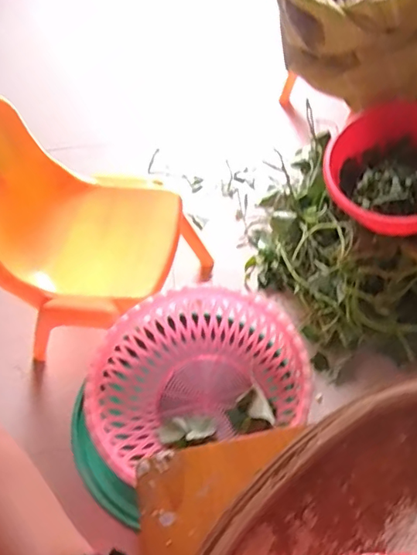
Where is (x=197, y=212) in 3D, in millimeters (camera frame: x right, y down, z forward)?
(-24, -166, 1421)

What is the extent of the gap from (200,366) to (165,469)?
272 mm

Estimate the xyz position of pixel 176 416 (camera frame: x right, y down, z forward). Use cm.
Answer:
(-4.2, 18.9, 70.1)

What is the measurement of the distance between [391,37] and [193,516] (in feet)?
3.465

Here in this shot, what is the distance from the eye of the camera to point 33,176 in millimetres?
1028

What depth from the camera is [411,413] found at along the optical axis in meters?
0.459

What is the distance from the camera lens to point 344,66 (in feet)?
3.864

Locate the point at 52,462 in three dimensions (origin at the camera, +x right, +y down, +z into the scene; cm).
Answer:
(-33.6, 40.6, 114.9)

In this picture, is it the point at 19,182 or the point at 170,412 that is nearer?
the point at 170,412

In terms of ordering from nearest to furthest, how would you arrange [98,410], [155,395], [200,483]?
[200,483] → [98,410] → [155,395]

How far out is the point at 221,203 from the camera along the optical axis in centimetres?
142.2

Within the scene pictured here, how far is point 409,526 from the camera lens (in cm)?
41.4

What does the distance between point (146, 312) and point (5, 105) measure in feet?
1.561

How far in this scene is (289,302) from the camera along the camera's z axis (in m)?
1.212

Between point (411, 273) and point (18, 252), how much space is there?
29.38 inches

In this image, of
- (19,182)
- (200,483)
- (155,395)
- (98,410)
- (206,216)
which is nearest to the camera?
(200,483)

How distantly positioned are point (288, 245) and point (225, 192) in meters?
0.276

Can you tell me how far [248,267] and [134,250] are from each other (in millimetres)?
345

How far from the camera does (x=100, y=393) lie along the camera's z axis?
0.663 meters

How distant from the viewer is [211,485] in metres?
0.462

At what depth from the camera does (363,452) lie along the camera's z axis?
17.71 inches

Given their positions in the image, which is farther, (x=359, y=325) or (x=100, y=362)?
(x=359, y=325)
